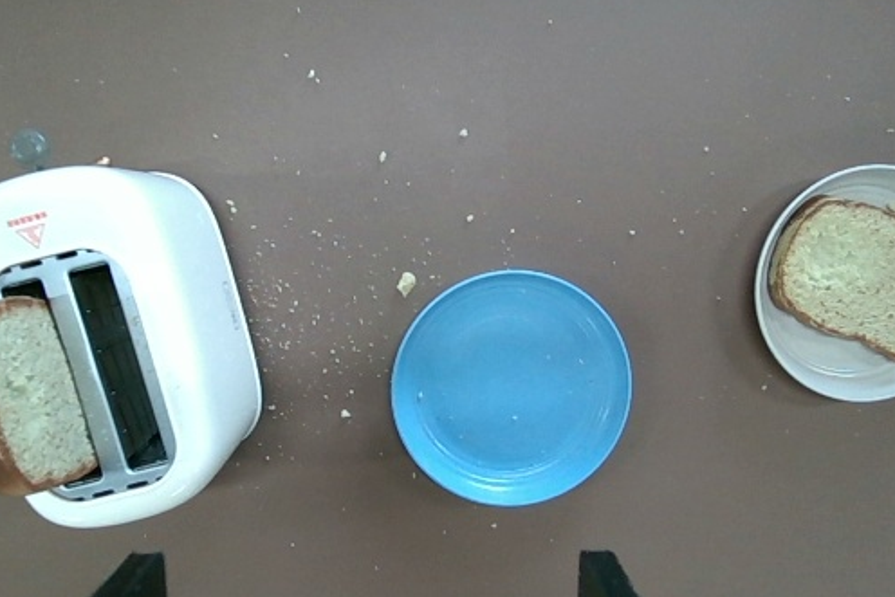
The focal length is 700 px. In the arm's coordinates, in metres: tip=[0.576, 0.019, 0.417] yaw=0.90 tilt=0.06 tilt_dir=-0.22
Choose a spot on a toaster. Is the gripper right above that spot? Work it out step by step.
Toaster: at (114, 244)
Spot straight below the gripper: (394, 305)
Offset right in the picture ≈ -0.161 m
Offset up in the picture ≈ 0.063 m
Picture right, in the arm's axes = (cos(yaw), sin(yaw)) = (cos(0.90), sin(0.90)) = (0.622, 0.783)
Picture up, in the arm's axes = (-sin(yaw), cos(yaw)) = (-0.783, 0.622)
Move = offset right × picture right + offset up × picture up = -0.161 × (0.622, 0.783) + 0.063 × (-0.783, 0.622) = (-0.149, -0.087) m
New position = tip + move = (0.576, 0.019) + (-0.149, -0.087) = (0.427, -0.068) m
Distance to move = √((-0.149)² + (-0.087)²) = 0.173 m
Lined up (within 0.02 m)? 0.173 ≥ 0.02, so no
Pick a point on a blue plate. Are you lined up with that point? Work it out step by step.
Blue plate: at (511, 370)
Spot straight below the gripper: (394, 305)
Offset right in the picture ≈ 0.097 m
Offset up in the picture ≈ -0.056 m
Picture right, in the arm's axes = (cos(yaw), sin(yaw)) = (cos(0.90), sin(0.90)) = (0.622, 0.783)
Picture up, in the arm's axes = (-sin(yaw), cos(yaw)) = (-0.783, 0.622)
Move = offset right × picture right + offset up × picture up = 0.097 × (0.622, 0.783) + (-0.056) × (-0.783, 0.622) = (0.104, 0.041) m
New position = tip + move = (0.576, 0.019) + (0.104, 0.041) = (0.680, 0.060) m
Distance to move = √(0.104² + 0.041²) = 0.112 m
Lined up (within 0.02 m)? 0.112 ≥ 0.02, so no
